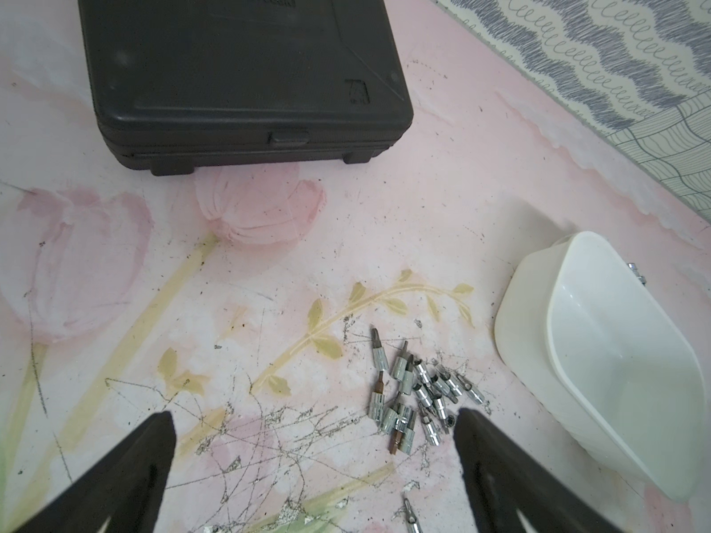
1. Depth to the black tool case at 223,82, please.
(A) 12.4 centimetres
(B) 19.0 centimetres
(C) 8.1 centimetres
B
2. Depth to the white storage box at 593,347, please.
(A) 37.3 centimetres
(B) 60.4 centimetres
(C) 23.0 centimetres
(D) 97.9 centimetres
A
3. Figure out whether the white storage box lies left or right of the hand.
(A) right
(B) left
A
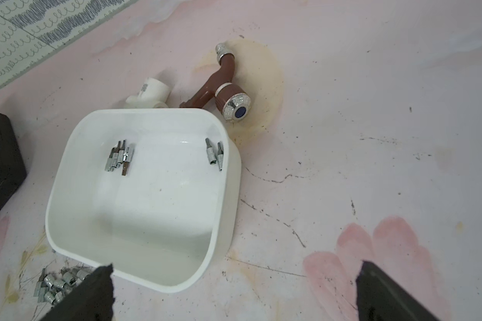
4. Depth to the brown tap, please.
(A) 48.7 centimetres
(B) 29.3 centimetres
B
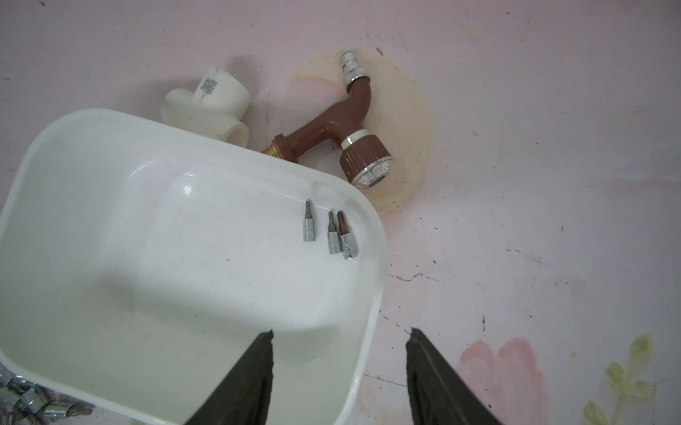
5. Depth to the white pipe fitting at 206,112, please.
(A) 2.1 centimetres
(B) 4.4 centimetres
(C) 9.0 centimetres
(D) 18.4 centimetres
D
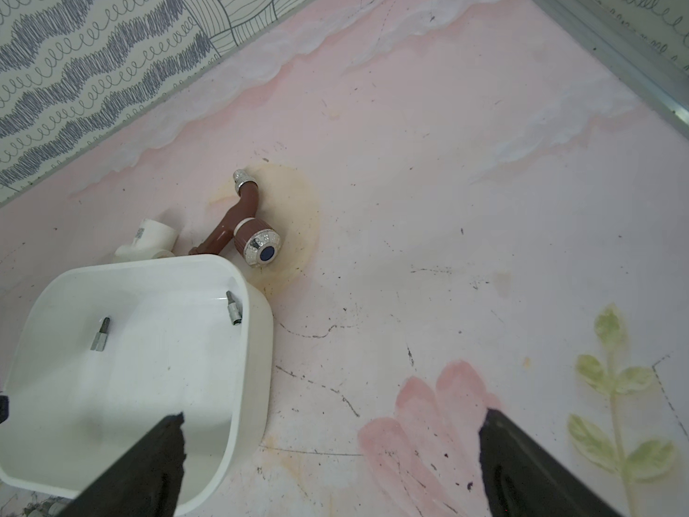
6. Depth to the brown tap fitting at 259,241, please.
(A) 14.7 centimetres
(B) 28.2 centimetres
B
